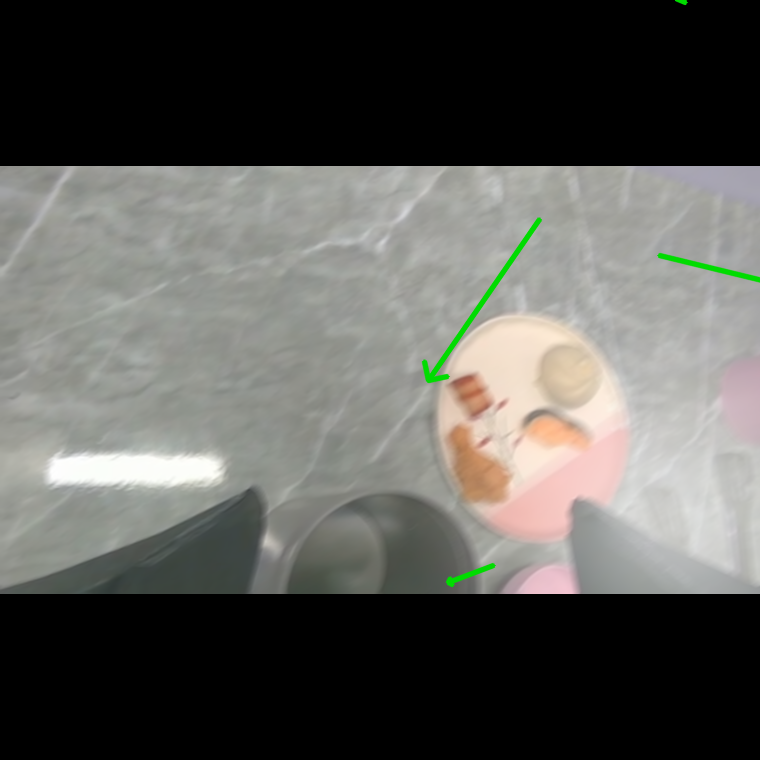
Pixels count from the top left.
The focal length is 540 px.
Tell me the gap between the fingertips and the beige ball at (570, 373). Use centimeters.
about 36.4cm
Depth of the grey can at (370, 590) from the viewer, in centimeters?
about 41.1cm
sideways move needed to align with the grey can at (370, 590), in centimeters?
left 4.6cm
